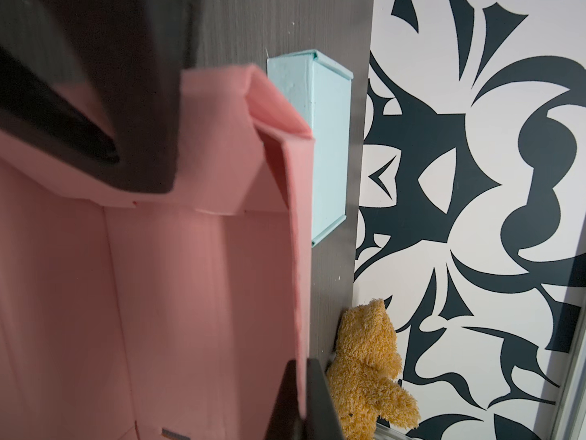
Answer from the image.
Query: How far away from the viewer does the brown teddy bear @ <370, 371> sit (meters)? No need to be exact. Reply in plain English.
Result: Seen from the camera, the brown teddy bear @ <370, 371> lies at a depth of 0.44 m.
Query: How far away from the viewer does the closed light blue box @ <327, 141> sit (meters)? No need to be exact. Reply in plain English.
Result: Seen from the camera, the closed light blue box @ <327, 141> lies at a depth of 0.25 m.
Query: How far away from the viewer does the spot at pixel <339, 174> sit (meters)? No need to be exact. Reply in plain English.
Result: Seen from the camera, the spot at pixel <339, 174> lies at a depth of 0.30 m.
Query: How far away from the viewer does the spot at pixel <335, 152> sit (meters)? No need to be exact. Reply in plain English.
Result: Seen from the camera, the spot at pixel <335, 152> lies at a depth of 0.28 m.
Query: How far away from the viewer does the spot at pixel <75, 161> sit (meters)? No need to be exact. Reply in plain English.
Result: Seen from the camera, the spot at pixel <75, 161> lies at a depth of 0.07 m.
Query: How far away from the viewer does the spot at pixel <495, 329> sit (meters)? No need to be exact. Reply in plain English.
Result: Seen from the camera, the spot at pixel <495, 329> lies at a depth of 0.53 m.
